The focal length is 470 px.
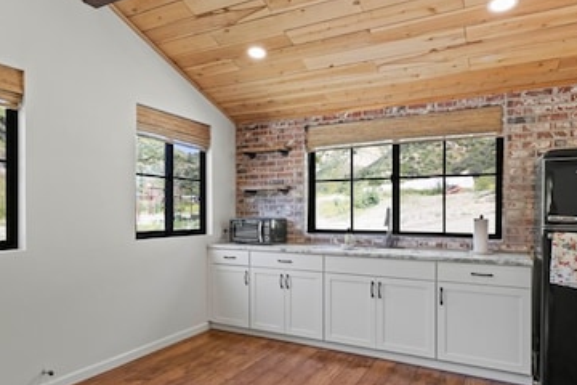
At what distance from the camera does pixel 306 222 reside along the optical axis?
502cm

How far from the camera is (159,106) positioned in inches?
159

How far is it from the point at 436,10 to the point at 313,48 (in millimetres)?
933

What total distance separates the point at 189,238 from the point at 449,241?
236cm

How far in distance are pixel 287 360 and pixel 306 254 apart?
937 millimetres

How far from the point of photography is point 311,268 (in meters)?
4.24

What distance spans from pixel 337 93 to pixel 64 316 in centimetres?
303

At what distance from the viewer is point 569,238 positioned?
10.7ft

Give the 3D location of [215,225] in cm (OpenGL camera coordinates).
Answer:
(-78, -35, -483)

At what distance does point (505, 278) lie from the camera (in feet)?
11.8

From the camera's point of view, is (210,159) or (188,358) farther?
(210,159)

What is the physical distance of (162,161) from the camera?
4.27m

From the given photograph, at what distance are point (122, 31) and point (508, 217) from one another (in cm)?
351

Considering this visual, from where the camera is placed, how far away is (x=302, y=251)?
427 centimetres

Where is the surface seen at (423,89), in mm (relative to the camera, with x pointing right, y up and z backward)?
(1121, 875, -4287)

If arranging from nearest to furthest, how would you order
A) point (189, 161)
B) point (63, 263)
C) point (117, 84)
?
point (63, 263) → point (117, 84) → point (189, 161)

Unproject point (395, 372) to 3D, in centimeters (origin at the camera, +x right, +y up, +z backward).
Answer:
(79, -139, -369)

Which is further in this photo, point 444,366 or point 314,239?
point 314,239

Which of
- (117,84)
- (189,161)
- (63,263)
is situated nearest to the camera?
(63,263)

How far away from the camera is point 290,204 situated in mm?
5067

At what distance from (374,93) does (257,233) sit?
5.59 ft

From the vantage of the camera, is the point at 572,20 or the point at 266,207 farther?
the point at 266,207

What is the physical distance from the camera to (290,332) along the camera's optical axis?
4293mm
